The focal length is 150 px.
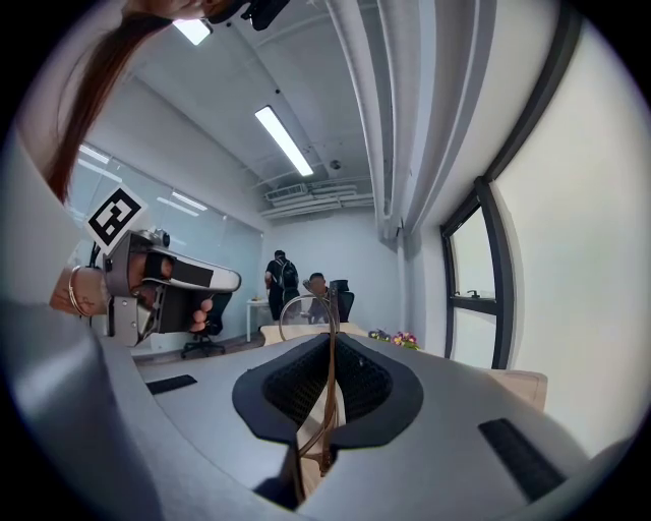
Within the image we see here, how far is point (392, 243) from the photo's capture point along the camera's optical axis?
9.318 ft

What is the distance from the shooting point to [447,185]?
0.923 metres

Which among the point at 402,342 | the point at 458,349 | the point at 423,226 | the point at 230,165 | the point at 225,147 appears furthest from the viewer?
the point at 230,165

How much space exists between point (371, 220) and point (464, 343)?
2569 millimetres

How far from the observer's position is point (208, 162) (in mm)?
2073

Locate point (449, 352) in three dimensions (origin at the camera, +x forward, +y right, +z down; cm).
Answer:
(130.1, 130.5, 104.4)

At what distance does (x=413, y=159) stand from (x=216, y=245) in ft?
10.351

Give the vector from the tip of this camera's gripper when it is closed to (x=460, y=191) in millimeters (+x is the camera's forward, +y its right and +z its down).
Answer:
(858, 1041, -590)

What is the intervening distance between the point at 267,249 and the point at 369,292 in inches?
103.89

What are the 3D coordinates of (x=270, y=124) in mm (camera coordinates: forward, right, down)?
(1370, -706, -1543)

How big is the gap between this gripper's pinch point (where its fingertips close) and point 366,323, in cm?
289.3

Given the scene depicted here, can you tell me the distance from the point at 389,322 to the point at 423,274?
1.326 metres

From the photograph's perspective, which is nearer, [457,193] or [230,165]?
[457,193]

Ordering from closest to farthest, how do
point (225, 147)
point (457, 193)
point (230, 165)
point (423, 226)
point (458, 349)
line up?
point (457, 193), point (458, 349), point (423, 226), point (225, 147), point (230, 165)

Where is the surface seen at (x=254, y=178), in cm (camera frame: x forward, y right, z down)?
(325.5, -185.2, -193.6)

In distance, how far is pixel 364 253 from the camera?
116.65 inches

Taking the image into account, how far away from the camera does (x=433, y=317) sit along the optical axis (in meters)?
1.471

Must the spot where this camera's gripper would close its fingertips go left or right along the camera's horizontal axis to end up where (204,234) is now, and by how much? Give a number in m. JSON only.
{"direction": "left", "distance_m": 2.182}

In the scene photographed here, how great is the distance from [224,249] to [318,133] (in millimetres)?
2605

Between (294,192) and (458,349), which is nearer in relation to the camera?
(458,349)

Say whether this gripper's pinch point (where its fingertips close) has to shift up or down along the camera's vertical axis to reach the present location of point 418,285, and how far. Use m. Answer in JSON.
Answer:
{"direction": "down", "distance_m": 0.309}

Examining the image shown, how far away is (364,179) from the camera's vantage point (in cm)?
269.4

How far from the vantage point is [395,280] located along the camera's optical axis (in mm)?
2693

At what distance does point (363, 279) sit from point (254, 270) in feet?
7.895

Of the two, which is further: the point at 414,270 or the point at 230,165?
the point at 230,165

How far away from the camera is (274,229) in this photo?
3767 mm

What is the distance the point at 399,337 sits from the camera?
1.625 ft
